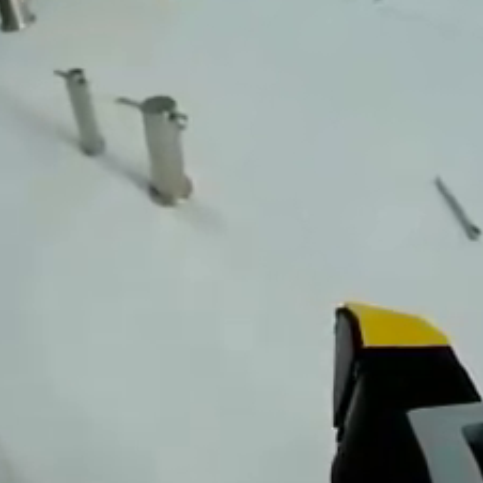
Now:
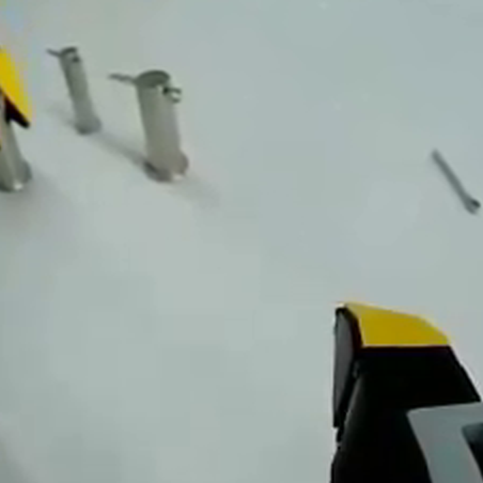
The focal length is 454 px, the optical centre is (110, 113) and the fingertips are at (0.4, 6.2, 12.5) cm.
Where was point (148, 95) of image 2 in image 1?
[154, 120]
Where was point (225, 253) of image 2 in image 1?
[227, 276]
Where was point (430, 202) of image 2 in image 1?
[431, 226]
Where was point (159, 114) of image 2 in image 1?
[164, 139]
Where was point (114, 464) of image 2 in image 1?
[113, 477]
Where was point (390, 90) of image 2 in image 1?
[393, 114]
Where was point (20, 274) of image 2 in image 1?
[23, 291]
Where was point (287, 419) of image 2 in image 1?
[286, 429]
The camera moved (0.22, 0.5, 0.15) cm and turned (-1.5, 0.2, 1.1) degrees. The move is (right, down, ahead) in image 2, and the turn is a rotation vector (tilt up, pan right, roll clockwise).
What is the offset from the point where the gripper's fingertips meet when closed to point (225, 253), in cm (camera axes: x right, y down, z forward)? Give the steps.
Same point in image 1: (227, 276)
Lens distortion: too large to triangulate
Estimated depth ≈ 21.5 cm
Right of the camera ≈ 5.7 cm
Down from the camera ≈ 7.0 cm
From the fingertips = (right, down, depth) - fingertips = (5.7, 7.0, 21.5) - (0.4, 6.2, 12.5) = (5.3, 0.8, 9.0) cm
Between the fingers? no
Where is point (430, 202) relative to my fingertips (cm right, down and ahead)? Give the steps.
Same point in image 1: (431, 226)
Lens distortion: too large to triangulate
Estimated depth ≈ 20.2 cm
Right of the camera ≈ 17.6 cm
Down from the camera ≈ 4.9 cm
From the fingertips = (right, down, depth) - fingertips = (17.6, 4.9, 20.2) - (0.4, 6.2, 12.5) = (17.2, -1.3, 7.7) cm
Between the fingers? no
